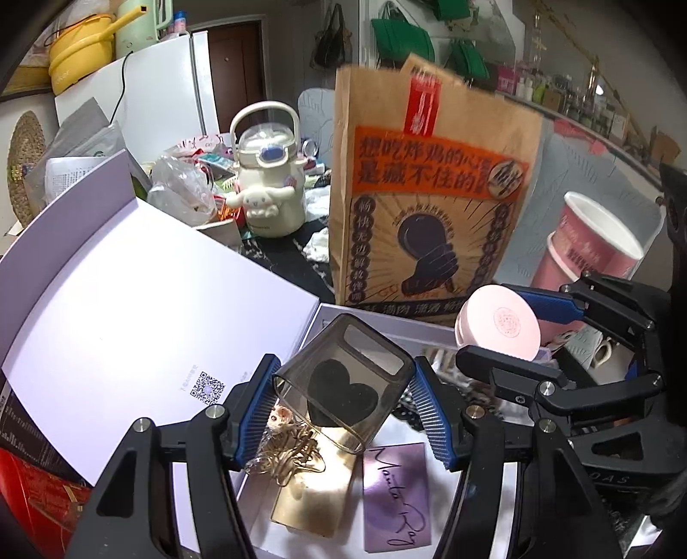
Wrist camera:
please estimate depth for point (x=324, y=249)
Options: 60.9 centimetres | 179.7 centimetres | 104.6 centimetres | 35.5 centimetres
-> 35.5 centimetres
What depth would a depth sensor at the camera report for point (x=249, y=91)?
Options: 110.8 centimetres | 72.2 centimetres | 169.9 centimetres | 260.7 centimetres
-> 260.7 centimetres
in the picture how much farther away point (x=433, y=124) is than point (x=317, y=367)
Options: 6.4 centimetres | 3.7 centimetres | 11.0 centimetres
-> 3.7 centimetres
What distance separates point (x=433, y=124) from point (x=317, y=367)?
Options: 22.9 centimetres | 14.7 centimetres
-> 14.7 centimetres
Identify the one closer to the camera: point (x=513, y=370) or point (x=251, y=225).
Options: point (x=251, y=225) | point (x=513, y=370)
-> point (x=513, y=370)
Depth of point (x=265, y=72) from the viewer?
Options: 435.9 centimetres | 245.2 centimetres | 775.0 centimetres | 137.9 centimetres
-> 245.2 centimetres
